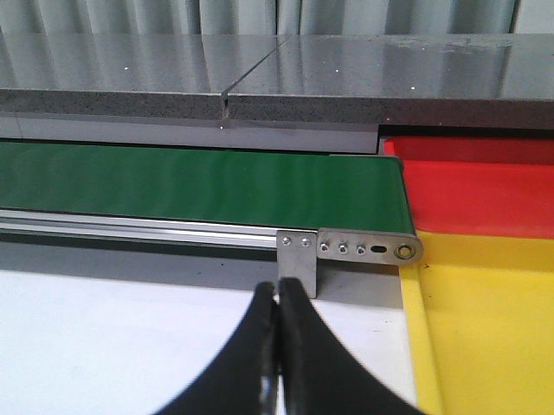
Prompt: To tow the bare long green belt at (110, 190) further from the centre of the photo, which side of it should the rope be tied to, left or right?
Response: left

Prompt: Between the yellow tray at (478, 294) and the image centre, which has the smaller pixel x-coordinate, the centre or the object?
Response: the centre

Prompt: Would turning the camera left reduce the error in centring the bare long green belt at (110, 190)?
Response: yes

